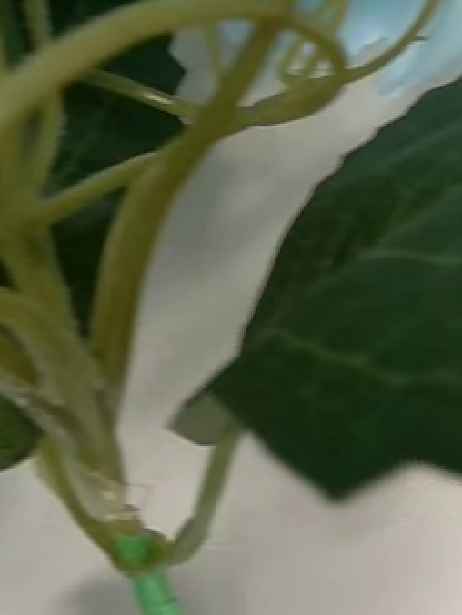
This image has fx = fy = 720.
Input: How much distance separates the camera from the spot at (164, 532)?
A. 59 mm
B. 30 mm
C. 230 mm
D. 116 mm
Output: D
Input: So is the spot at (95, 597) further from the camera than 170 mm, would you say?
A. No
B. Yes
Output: A
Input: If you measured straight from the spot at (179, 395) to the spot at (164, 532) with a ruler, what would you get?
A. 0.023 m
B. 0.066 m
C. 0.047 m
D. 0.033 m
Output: A
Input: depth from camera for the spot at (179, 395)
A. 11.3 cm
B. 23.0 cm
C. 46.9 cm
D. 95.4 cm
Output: A
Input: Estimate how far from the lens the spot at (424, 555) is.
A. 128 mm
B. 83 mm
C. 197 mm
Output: A
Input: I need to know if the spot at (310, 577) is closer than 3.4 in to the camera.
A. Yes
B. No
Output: B
